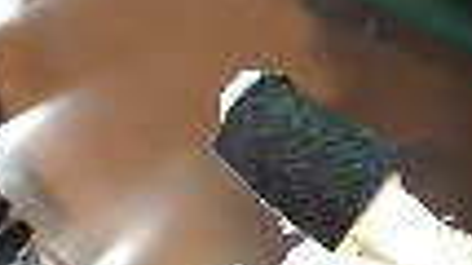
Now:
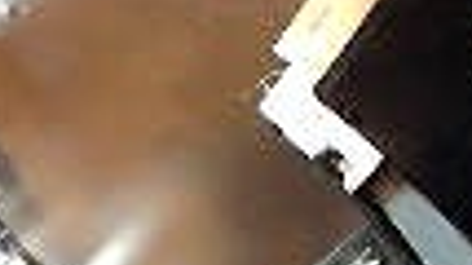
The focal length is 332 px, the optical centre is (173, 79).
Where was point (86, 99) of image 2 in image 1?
[83, 74]
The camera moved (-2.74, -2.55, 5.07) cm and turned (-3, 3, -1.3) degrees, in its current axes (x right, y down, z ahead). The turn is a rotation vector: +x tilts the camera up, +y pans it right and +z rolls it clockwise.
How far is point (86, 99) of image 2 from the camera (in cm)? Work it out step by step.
In image 1: (83, 74)
Lens distortion: small
Corrected for the turn = (83, 74) rotated by (3, -3, 1.3) degrees = (64, 54)
Shift in y = 54 - 99 = -45 px
Pixels from centre = 54 - 79 = -25 px
Depth = (focal length * move down - pixels from centre * move ahead) / shift = (332 * (-2.55) - (-25) * 5.07) / (-45) = (-846.6 - (-126.75)) / (-45) = -719.85 / (-45) = 16.0 cm
